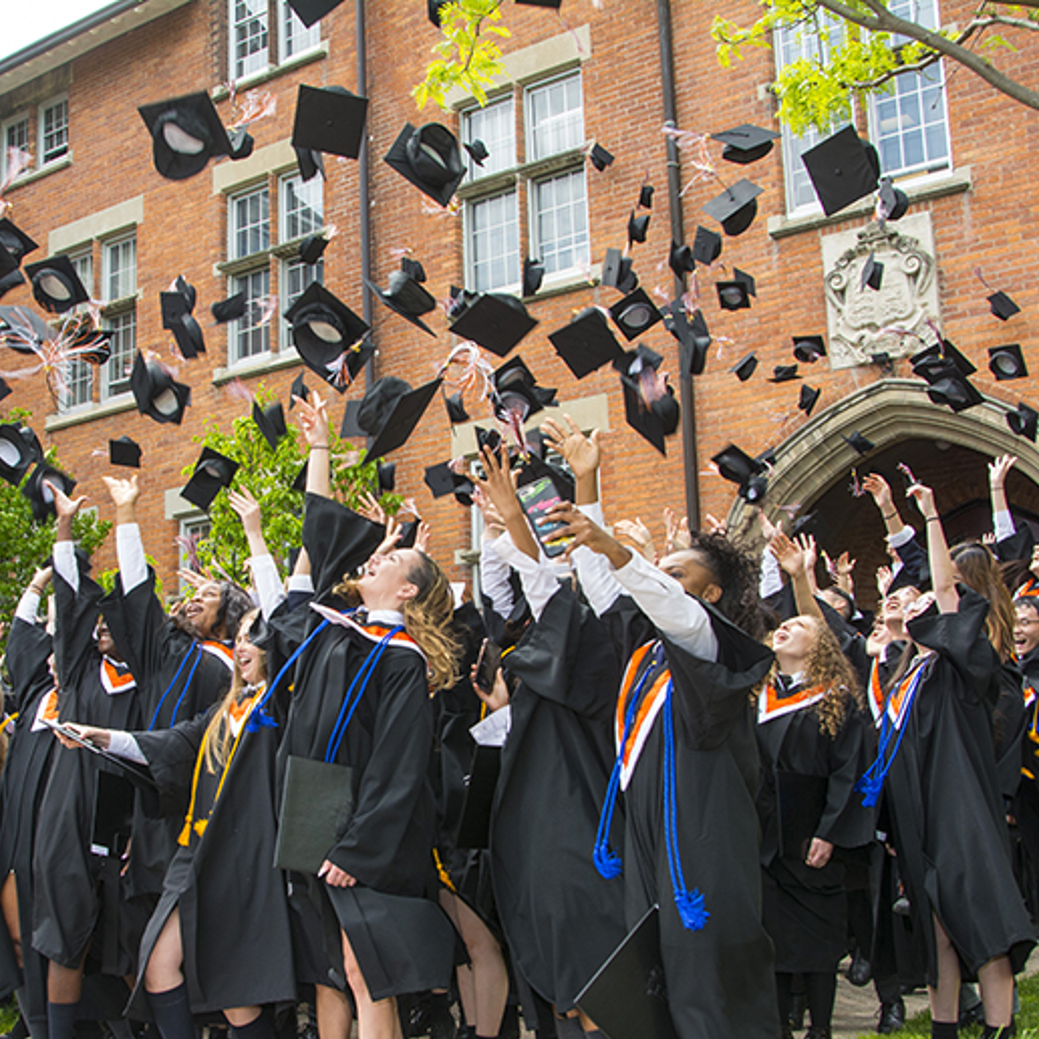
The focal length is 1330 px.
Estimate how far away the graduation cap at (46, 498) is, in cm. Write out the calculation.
Opposite edges: (69, 475), (34, 521)
True size ≈ 29.9 cm
Size in pixels = sqrt((69 - 34)^2 + (521 - 475)^2) = 58 px
Depth = focal length * true size / size in pixels = 1330 * 29.9 / 58 = 685.6 cm
